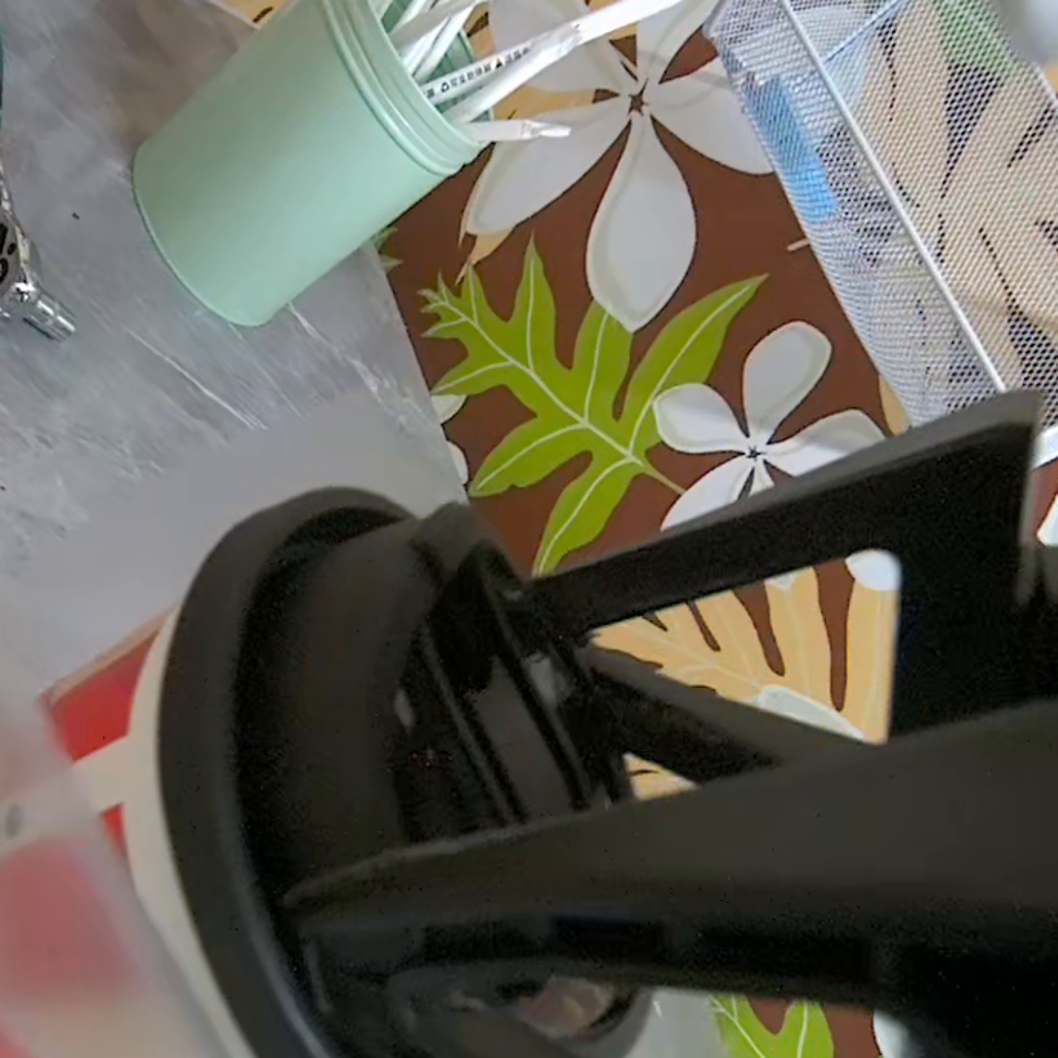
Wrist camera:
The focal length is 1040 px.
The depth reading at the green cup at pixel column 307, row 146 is 0.481 m.
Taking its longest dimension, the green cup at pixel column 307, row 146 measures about 0.151 m.
